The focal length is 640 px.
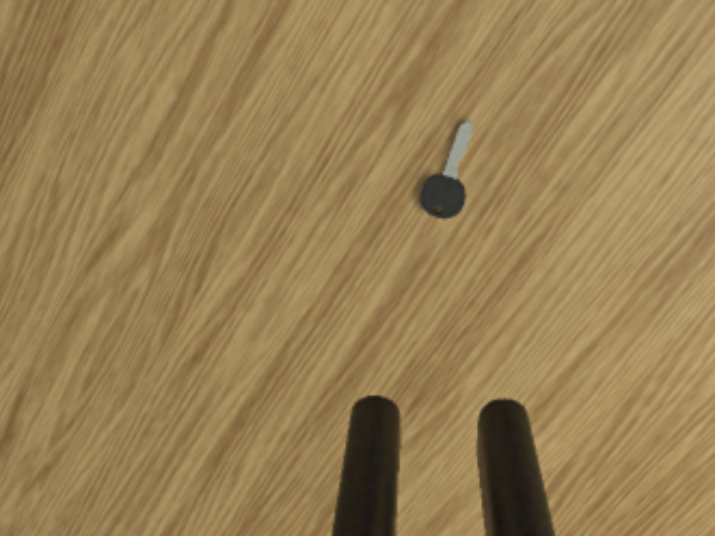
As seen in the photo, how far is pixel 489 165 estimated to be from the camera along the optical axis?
0.900ft

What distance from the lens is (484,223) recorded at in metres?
0.286

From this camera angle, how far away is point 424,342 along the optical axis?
316 millimetres

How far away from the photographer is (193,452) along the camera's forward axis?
36.5cm

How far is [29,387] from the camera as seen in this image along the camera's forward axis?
0.365m

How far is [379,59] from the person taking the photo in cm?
26.3

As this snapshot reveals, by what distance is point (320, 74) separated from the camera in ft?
0.887

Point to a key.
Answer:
[448, 180]

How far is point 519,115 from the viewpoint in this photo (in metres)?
0.263

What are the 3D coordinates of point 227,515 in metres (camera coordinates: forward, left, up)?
(0.379, 0.068, -0.131)
